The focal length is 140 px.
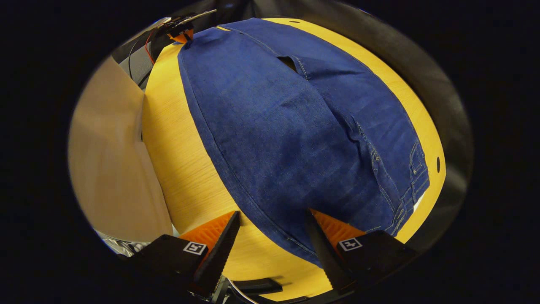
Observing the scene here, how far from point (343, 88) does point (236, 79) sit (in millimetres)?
159

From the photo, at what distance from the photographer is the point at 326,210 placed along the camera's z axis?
13.4cm

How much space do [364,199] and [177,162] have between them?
243mm

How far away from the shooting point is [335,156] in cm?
14.4

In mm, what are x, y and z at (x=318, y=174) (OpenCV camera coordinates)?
(53, 23, 140)

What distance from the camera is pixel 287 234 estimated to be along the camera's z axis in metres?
0.127

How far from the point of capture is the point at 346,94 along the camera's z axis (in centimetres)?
16.1

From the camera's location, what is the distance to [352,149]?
0.145m

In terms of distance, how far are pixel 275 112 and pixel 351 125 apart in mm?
102

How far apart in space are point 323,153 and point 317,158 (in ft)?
0.033

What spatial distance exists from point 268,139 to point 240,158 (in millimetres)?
37

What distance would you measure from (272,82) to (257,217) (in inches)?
7.19

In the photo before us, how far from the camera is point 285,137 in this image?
0.463 feet

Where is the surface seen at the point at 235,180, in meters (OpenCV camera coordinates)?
(-0.037, 0.030, 0.137)

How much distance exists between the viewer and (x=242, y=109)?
146 mm

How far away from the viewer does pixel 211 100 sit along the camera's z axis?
0.492ft

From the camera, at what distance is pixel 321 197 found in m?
0.136

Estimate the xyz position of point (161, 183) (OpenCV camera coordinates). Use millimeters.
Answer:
(-147, 43, 137)
